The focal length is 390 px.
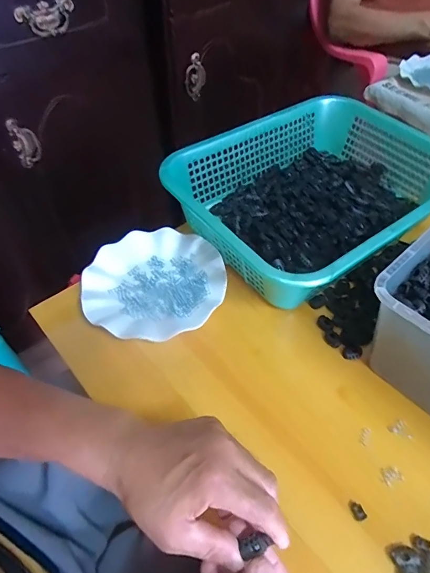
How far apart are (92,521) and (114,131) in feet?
2.18

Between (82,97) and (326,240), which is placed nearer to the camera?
(326,240)

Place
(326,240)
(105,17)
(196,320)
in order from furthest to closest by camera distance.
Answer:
1. (105,17)
2. (326,240)
3. (196,320)

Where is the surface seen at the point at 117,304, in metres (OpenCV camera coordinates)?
(-0.124, 0.023, 0.506)

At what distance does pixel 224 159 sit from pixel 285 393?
36.4 cm

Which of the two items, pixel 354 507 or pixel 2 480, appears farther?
pixel 2 480

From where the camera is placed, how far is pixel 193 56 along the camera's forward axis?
2.505 ft

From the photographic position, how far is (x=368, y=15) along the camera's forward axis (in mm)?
959

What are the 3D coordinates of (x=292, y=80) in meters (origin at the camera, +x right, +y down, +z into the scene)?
(0.192, -0.511, 0.970)

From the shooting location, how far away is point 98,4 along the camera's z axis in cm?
63.1

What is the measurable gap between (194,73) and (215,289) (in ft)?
1.70

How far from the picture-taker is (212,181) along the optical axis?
2.023 ft

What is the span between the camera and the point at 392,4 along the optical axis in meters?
1.07

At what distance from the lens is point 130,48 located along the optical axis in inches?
27.69

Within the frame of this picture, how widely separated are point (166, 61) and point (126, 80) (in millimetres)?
91

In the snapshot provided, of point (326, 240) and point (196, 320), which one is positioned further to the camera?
point (326, 240)

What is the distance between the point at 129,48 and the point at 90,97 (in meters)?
0.11

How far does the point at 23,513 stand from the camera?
421mm

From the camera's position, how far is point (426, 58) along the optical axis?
96.7 centimetres

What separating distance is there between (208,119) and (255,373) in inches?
25.40

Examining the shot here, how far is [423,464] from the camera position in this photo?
384 millimetres

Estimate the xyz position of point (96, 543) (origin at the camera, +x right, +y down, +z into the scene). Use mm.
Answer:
(-136, 296, 457)

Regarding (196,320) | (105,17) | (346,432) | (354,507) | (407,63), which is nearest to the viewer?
(354,507)
